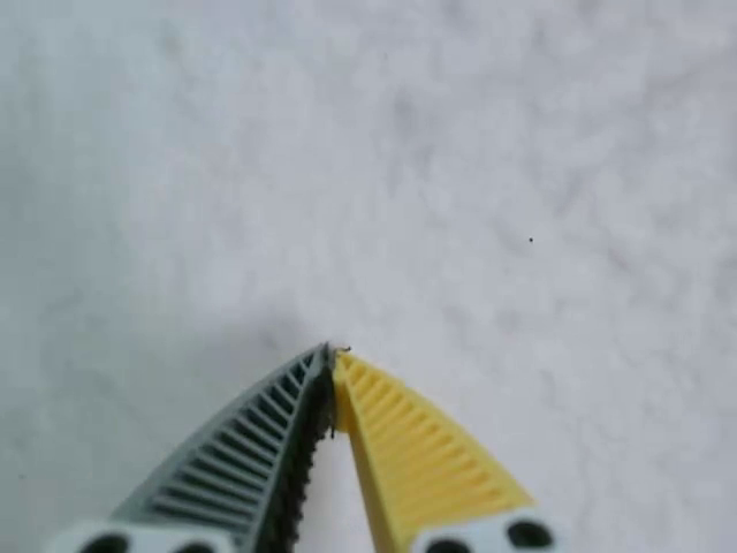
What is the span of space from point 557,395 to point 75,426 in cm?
12.1

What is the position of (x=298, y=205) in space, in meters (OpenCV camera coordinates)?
(-0.015, -0.017, 0.135)

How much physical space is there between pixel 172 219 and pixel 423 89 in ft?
0.241

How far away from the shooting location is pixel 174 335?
13.3 centimetres

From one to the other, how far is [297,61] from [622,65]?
0.085 m

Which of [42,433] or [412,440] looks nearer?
[412,440]

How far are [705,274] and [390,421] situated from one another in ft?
0.299

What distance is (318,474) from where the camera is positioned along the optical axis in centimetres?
13.0

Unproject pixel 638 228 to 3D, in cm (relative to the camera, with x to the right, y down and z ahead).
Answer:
(7.2, -1.1, 13.4)

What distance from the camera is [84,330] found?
134 millimetres

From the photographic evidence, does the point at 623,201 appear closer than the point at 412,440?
No

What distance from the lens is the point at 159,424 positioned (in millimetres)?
132

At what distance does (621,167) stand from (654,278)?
29 mm

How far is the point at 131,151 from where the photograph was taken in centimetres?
13.7

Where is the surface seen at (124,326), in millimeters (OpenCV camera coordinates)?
(-59, 14, 134)

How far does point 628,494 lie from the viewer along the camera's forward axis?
129 millimetres

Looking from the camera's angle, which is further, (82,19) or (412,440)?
(82,19)

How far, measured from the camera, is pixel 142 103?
138 millimetres

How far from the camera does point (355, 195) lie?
13.5cm

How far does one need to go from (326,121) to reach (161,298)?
2.46 inches

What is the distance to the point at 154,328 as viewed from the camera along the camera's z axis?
5.25 inches
